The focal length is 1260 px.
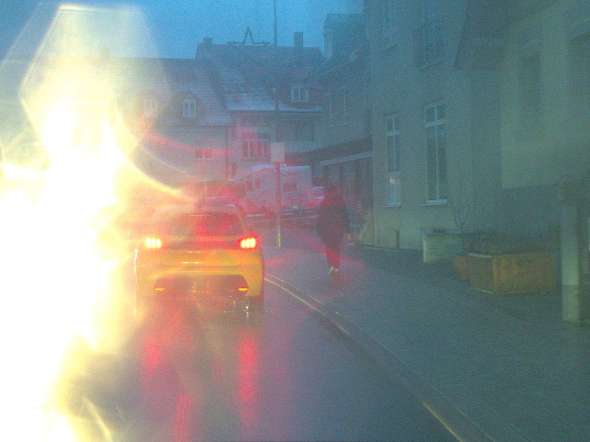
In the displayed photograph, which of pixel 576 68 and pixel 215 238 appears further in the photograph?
pixel 576 68

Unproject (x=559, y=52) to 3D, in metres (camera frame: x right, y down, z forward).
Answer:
(3.97, -2.52, 18.98)

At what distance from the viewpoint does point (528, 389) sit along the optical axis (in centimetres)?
953

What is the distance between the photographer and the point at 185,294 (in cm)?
1579

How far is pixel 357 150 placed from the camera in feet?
173

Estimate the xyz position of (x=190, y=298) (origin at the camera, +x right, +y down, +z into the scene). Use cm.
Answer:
(-130, 96, 1579)

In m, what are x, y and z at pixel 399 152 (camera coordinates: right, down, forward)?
(2.84, -1.86, 34.44)

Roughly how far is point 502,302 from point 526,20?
17.9ft

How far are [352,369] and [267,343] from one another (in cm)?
478

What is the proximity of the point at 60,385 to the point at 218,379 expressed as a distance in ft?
18.8

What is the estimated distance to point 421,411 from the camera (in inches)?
364

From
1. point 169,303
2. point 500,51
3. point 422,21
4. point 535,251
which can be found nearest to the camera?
point 169,303

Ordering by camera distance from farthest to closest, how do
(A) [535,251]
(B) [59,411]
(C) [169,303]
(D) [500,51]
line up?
(D) [500,51] > (A) [535,251] > (C) [169,303] > (B) [59,411]

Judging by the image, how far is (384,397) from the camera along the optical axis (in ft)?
31.9

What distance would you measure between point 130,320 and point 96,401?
635cm

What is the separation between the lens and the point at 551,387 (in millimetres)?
9787

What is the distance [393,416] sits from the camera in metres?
9.04

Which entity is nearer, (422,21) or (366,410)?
(366,410)

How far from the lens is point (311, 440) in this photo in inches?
309

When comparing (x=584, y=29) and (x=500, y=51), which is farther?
(x=500, y=51)

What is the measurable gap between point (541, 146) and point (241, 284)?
20.9 feet

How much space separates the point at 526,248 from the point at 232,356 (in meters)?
4.60

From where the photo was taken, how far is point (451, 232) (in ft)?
85.0
